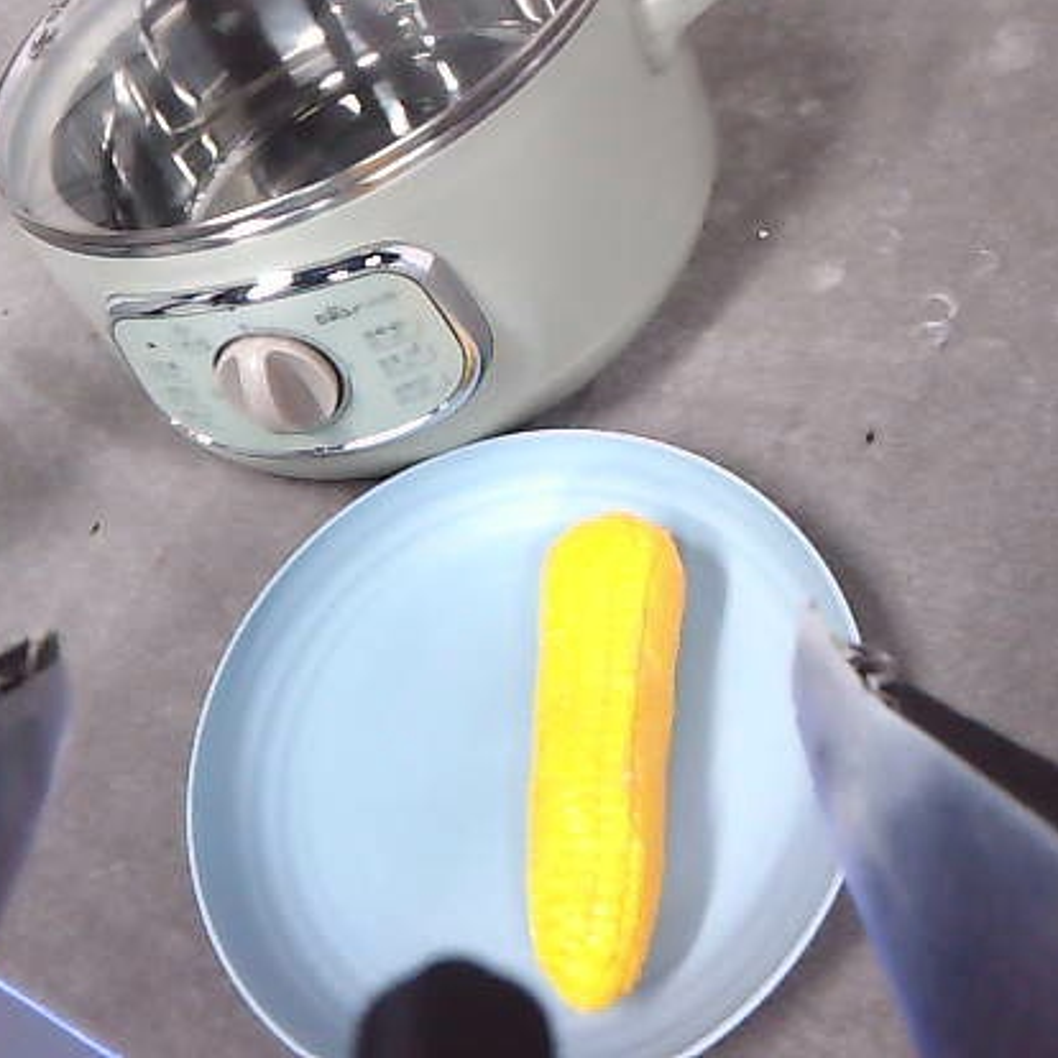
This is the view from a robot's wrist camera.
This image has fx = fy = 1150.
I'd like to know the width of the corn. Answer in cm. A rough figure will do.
About 4 cm
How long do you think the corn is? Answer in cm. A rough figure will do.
About 13 cm
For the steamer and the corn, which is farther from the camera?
The steamer
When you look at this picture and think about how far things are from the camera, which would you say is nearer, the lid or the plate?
The plate
